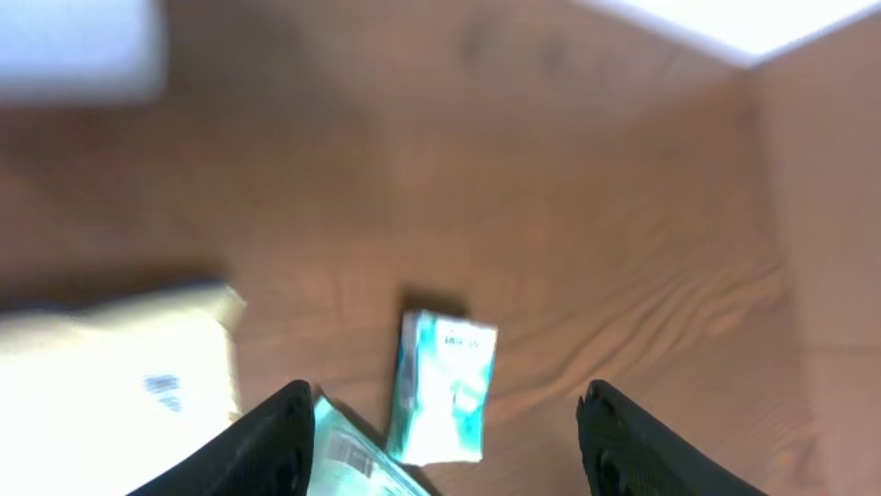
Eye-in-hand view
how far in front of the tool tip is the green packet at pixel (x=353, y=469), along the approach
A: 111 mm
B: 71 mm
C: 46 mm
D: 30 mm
B: 71 mm
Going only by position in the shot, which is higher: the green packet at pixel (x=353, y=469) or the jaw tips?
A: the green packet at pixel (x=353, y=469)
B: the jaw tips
B: the jaw tips
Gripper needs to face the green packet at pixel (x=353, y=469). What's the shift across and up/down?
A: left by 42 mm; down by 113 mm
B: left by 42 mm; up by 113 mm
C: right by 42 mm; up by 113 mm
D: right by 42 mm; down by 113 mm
A: left by 42 mm; down by 113 mm
